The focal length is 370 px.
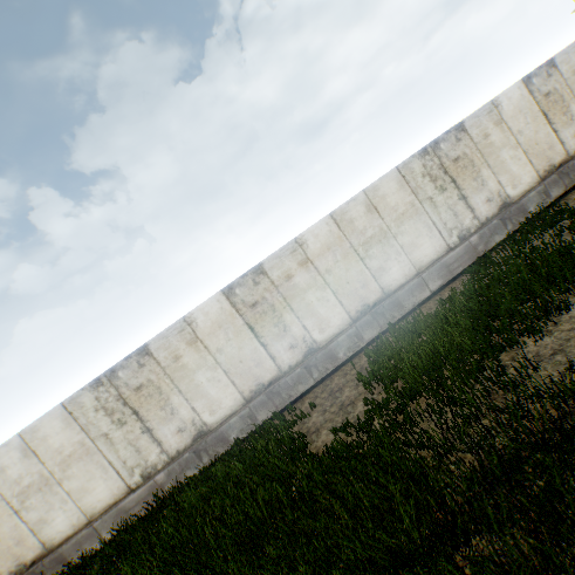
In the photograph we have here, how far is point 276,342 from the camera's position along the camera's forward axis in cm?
1043

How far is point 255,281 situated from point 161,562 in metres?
6.30

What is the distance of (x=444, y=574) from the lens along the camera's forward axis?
3.88 metres

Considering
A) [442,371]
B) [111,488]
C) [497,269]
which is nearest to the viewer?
[442,371]

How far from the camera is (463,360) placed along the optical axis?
23.1 feet

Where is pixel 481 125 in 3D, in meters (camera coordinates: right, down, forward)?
(5.83, -4.86, 10.95)

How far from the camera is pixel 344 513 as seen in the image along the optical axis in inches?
201

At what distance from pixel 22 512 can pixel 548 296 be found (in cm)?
1311

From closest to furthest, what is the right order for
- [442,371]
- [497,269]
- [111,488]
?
[442,371]
[497,269]
[111,488]

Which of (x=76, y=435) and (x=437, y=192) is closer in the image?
(x=76, y=435)

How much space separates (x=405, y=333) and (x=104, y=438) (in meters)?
8.18

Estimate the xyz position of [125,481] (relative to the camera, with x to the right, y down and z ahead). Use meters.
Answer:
(-4.21, 5.04, 10.07)

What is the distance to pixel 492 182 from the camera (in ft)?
36.3

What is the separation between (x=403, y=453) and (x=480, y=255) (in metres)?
7.24

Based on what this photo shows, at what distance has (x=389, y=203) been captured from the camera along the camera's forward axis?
10672 millimetres

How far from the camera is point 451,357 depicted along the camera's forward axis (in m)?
6.95

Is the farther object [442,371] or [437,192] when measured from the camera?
[437,192]

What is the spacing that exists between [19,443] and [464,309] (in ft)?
37.1

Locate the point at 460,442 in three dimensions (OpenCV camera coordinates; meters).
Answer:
(2.46, 2.18, 5.37)

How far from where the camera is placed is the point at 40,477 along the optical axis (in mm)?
9782

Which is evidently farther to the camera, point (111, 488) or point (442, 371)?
point (111, 488)

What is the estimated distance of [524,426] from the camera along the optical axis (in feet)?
15.8

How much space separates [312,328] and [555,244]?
6277mm
